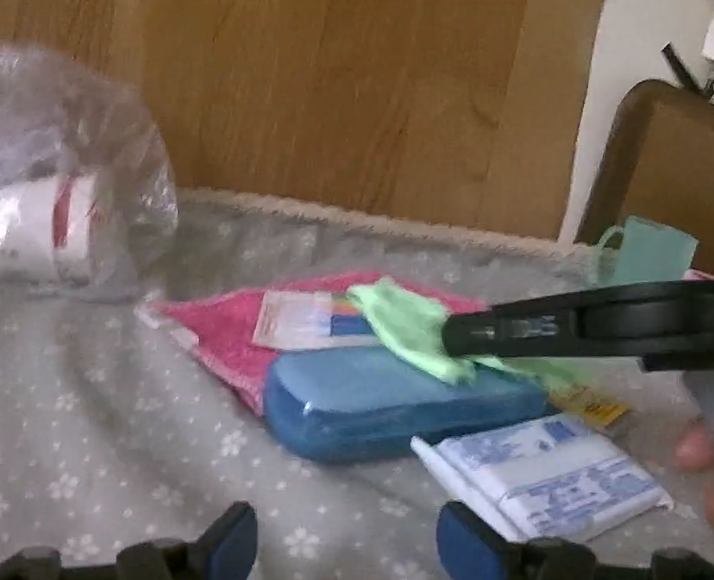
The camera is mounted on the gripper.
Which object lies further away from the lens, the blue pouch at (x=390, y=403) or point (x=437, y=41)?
point (x=437, y=41)

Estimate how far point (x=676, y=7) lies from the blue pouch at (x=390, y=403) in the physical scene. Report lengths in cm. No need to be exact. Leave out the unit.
56

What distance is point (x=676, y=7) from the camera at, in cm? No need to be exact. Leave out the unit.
50

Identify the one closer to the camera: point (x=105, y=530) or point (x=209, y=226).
point (x=105, y=530)

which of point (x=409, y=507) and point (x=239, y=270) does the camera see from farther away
point (x=239, y=270)

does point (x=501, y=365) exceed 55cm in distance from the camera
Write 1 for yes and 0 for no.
0

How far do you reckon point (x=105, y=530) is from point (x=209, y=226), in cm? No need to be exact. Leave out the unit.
34

